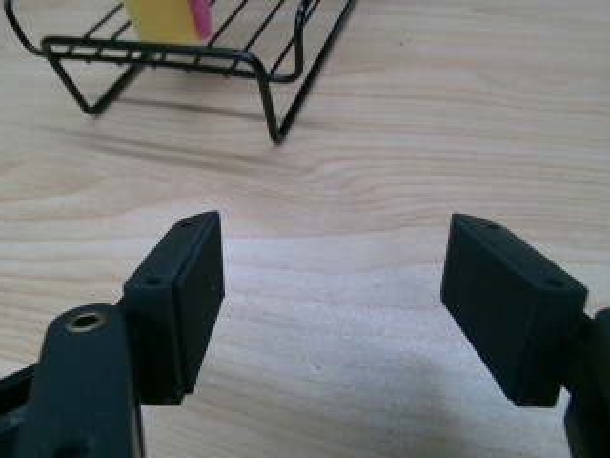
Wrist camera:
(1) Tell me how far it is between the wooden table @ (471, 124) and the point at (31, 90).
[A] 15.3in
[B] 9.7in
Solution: B
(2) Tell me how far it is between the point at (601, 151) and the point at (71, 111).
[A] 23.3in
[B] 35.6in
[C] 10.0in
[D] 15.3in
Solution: C
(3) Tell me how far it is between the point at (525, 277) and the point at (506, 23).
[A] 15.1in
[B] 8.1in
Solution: B
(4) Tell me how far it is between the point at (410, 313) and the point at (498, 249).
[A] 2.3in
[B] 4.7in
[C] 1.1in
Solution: A
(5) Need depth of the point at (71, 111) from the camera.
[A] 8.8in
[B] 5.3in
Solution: A
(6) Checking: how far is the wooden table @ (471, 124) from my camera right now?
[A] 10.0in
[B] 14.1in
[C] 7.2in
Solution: C
